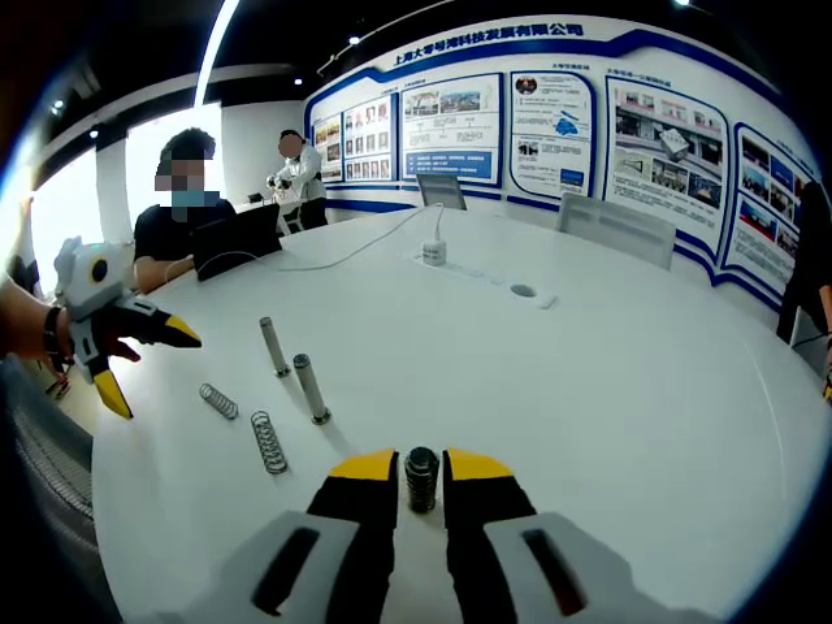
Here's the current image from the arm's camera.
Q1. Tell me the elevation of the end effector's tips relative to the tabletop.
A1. ~4.6cm.

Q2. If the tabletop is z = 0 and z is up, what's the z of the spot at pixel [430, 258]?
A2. ~1.7cm.

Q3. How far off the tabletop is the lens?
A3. ~16.4cm.

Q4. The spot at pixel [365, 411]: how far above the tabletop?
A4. ~0.0cm.

